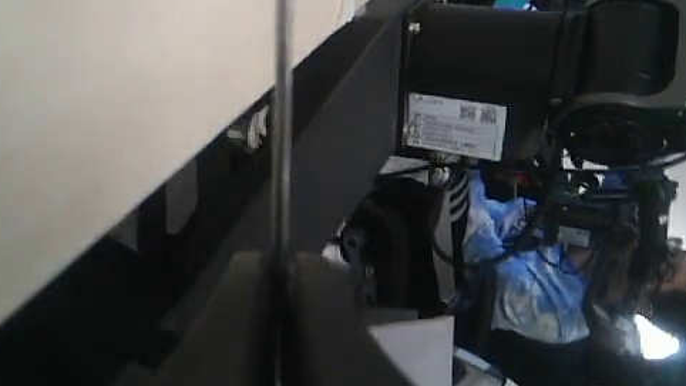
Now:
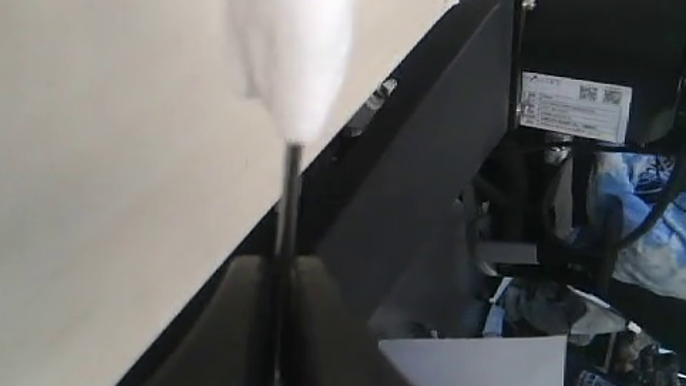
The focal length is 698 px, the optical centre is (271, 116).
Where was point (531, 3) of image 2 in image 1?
[416, 27]
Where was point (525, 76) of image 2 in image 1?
[412, 96]
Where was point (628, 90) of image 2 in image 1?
[503, 109]
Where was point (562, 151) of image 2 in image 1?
[445, 173]
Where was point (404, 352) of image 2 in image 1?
hidden
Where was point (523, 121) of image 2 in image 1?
[409, 141]
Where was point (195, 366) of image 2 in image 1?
on the gripper
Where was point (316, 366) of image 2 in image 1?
on the gripper
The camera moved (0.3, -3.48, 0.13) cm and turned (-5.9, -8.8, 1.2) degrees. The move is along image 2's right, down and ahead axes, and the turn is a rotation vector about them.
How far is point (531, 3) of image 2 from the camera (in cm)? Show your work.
In image 1: (416, 27)
Lens distortion: small
With the camera's turn undone = (416, 27) rotated by (5.9, 8.8, -1.2) degrees = (534, -58)
Shift in y = -58 − 3 = -61 px
Pixels from centre = -58 − 116 = -174 px
Depth = (focal length × move down − pixels from centre × move ahead) / shift = (698 × (-3.48) − (-174) × 0.13) / (-61) = (-2429.04 − (-22.62)) / (-61) = -2406.42 / (-61) = 39.4 cm
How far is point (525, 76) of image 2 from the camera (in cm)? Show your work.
In image 1: (412, 96)
Lens distortion: small
With the camera's turn undone = (412, 96) rotated by (5.9, 8.8, -1.2) degrees = (529, 17)
Shift in y = 17 − 76 = -59 px
Pixels from centre = 17 − 116 = -99 px
Depth = (focal length × move down − pixels from centre × move ahead) / shift = (698 × (-3.48) − (-99) × 0.13) / (-59) = (-2429.04 − (-12.87)) / (-59) = -2416.17 / (-59) = 41.0 cm
